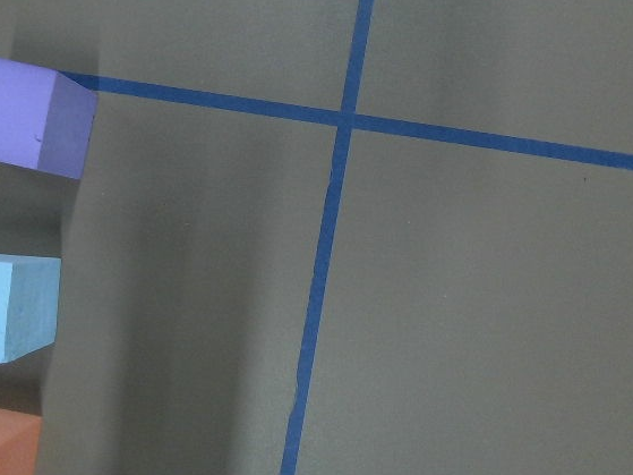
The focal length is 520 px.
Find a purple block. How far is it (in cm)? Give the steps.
Pixel: (17, 113)
Edges: (10, 164), (31, 66)
Size in the image = √((31 - 10)² + (164 - 66)²) = 100 px
True size ≈ 5.9 cm
Distance = focal length · true size / size in the image = 520 · 5.9 / 100 = 30.7 cm
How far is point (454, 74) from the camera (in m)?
0.356
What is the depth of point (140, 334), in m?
0.368
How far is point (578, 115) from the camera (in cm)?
35.2
